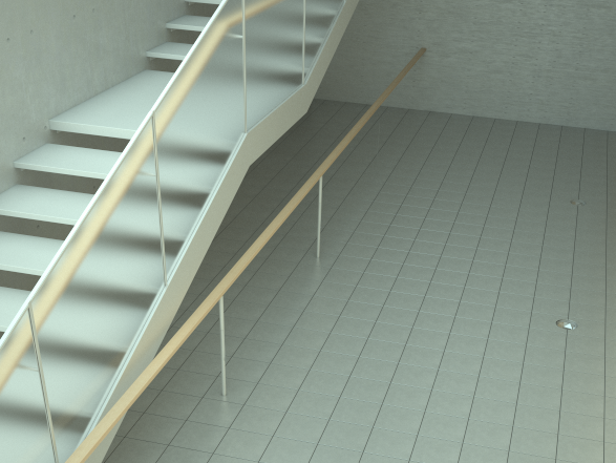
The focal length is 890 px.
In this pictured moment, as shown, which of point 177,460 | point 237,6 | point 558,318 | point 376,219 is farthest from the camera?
point 376,219

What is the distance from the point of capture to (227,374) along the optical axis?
6856mm

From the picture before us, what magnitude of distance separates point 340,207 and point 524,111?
185 inches

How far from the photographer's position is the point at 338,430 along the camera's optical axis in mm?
6164

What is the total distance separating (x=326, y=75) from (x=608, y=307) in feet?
24.1

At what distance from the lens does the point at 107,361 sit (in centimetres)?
491

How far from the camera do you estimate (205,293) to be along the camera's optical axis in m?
8.17

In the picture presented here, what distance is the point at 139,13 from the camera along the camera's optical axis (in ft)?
28.1

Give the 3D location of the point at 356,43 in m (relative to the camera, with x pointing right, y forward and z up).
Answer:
(0.72, 14.16, 2.63)

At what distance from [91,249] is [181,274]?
1.20 m

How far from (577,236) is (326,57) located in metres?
3.25

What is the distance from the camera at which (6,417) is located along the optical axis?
3.97 metres

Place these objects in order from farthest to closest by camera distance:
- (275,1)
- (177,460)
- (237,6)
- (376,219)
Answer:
(376,219), (275,1), (237,6), (177,460)

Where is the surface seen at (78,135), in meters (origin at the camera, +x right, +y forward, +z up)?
(-1.84, 7.65, 0.72)

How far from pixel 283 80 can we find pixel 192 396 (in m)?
2.66

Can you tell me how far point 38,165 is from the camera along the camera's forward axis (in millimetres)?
6709

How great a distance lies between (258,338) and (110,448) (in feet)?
6.11

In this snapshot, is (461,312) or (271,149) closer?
(461,312)

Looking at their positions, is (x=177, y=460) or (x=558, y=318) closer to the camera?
(x=177, y=460)

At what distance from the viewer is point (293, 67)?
7.85 m

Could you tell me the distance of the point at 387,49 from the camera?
554 inches

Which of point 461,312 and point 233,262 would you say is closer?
point 461,312

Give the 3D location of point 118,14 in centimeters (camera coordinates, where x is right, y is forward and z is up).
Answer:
(-157, 819, 173)
